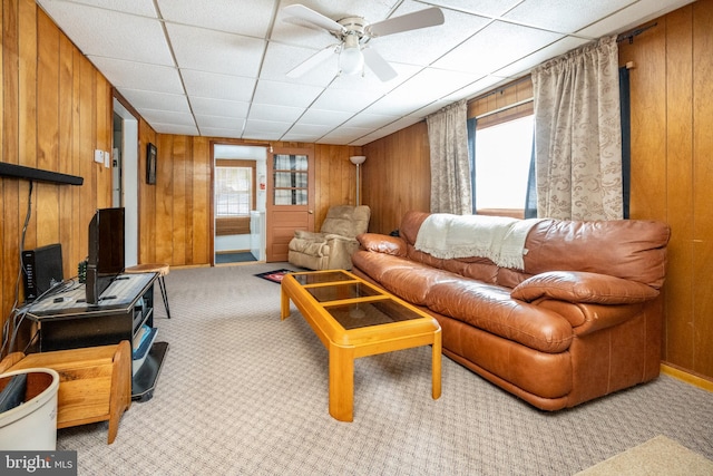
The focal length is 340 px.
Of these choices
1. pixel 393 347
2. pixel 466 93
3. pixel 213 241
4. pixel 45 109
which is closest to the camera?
pixel 393 347

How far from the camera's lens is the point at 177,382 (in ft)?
6.50

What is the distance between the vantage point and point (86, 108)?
2.72 m

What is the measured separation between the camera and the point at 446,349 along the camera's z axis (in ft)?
7.35

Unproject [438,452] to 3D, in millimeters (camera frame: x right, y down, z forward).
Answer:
(345, 901, 1421)

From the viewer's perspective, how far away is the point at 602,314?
5.40 feet

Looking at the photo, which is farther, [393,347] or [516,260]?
[516,260]

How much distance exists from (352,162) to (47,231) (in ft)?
16.0

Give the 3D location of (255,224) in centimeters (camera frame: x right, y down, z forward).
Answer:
(-211, -28, 706)

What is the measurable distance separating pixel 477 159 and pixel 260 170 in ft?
18.2

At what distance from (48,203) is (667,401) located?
3.78 meters

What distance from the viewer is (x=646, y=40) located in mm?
2191

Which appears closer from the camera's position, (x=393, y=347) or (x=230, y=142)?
(x=393, y=347)

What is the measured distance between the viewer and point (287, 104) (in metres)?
3.94

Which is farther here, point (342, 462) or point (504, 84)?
point (504, 84)

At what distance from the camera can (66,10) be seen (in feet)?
6.73

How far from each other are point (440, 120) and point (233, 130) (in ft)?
10.5

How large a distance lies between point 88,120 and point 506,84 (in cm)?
372

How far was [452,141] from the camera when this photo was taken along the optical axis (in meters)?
3.94

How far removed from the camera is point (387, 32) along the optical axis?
197cm

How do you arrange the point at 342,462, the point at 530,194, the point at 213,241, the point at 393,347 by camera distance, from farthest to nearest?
the point at 213,241 > the point at 530,194 > the point at 393,347 > the point at 342,462

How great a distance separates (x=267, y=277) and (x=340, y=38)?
353 cm

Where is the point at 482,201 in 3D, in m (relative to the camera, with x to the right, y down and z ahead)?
(1.42, -0.41, 3.80)
